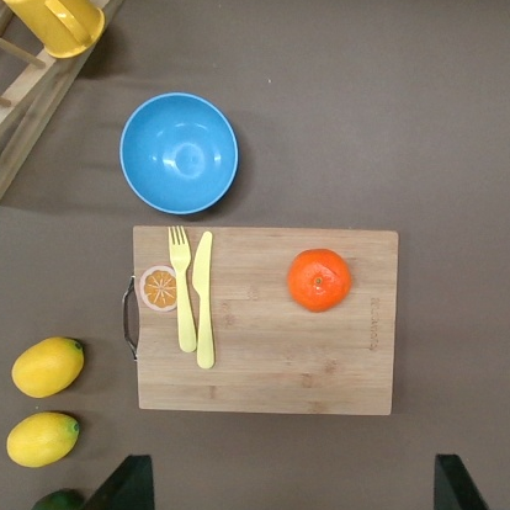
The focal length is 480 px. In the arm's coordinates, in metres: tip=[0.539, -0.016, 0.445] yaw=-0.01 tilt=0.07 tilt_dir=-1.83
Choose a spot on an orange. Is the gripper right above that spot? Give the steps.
Orange: pixel (319, 279)
Going straight down, the gripper lands at: (322, 285)
Gap right in the image ≈ -0.003 m
Gap up in the image ≈ 0.008 m
Image right, in the arm's axes = (cos(yaw), sin(yaw)) = (cos(-0.01), sin(-0.01)) = (1.000, -0.010)
Image up, in the arm's axes = (-sin(yaw), cos(yaw)) = (0.010, 1.000)
Move = gap right × image right + gap up × image up = -0.003 × (1.000, -0.010) + 0.008 × (0.010, 1.000) = (-0.003, 0.008) m
New position = tip + move = (0.539, -0.016) + (-0.003, 0.008) = (0.536, -0.008) m
Length of the move = √((-0.003)² + 0.008²) = 0.009 m
Lined up (within 0.02 m)? 0.009 < 0.02, so yes
